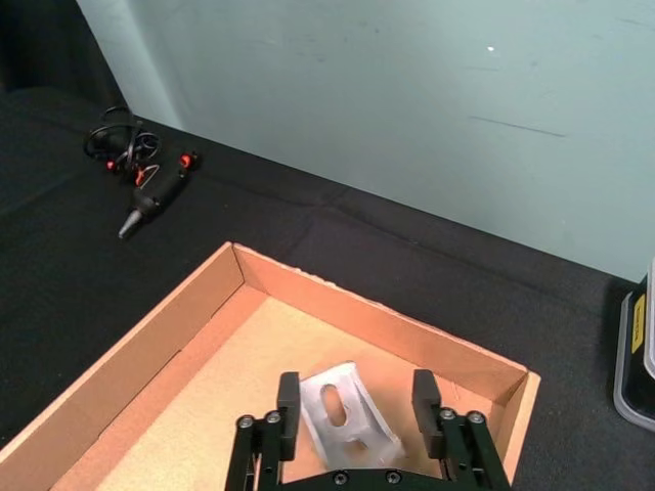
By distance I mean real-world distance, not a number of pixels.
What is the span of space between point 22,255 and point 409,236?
0.327 meters

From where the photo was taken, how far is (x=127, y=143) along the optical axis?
1.272 ft

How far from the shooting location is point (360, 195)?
0.362 metres

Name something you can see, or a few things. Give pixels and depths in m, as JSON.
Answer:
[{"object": "angle iron", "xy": [346, 422], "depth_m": 0.203}]

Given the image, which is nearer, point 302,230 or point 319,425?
point 319,425

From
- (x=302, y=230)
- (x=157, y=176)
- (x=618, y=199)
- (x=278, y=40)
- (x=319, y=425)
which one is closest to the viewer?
(x=319, y=425)

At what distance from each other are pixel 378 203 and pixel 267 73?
485mm

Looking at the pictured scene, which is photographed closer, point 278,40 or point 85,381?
point 85,381

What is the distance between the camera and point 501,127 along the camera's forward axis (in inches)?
21.14

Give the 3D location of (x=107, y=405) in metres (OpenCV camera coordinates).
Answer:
(-0.123, 0.090, 0.224)

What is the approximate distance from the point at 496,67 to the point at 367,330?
409mm

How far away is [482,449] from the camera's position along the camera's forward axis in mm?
123

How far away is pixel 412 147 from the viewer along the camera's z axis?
642 millimetres

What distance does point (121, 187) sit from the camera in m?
0.400

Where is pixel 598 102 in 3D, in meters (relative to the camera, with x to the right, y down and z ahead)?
(0.308, -0.163, 0.453)

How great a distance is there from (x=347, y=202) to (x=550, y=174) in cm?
33.9

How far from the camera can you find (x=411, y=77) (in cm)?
56.6

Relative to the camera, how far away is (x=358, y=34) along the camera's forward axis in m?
0.573
